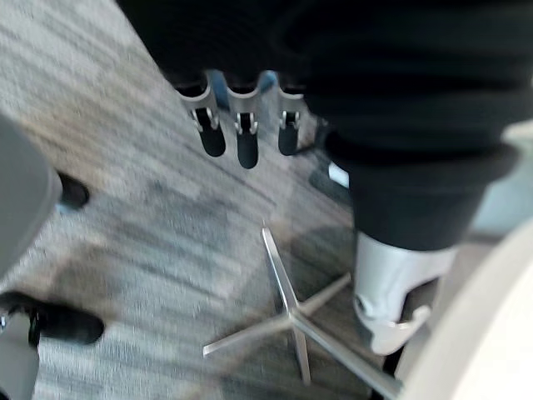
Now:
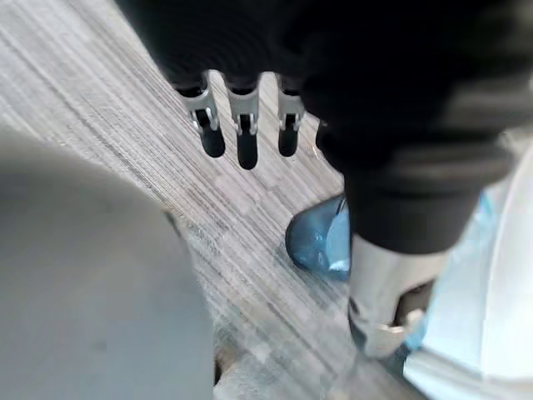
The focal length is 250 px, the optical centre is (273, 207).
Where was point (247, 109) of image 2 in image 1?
on the gripper
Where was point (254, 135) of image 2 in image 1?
on the gripper
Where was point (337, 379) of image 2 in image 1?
[269, 203]
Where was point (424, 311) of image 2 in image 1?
on the gripper
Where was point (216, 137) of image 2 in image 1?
on the gripper
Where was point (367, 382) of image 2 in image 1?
[301, 205]
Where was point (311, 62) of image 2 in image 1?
on the gripper
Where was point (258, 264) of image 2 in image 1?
[154, 95]
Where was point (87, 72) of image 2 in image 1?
out of view
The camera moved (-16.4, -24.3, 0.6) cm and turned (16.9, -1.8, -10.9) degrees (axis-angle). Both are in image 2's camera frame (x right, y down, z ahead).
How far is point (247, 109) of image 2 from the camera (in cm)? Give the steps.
Same point in image 1: it moves with the camera, so can't triangulate
Depth ≈ 13.3 cm
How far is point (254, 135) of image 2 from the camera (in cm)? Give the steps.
Same point in image 1: it moves with the camera, so can't triangulate
Depth ≈ 15.8 cm
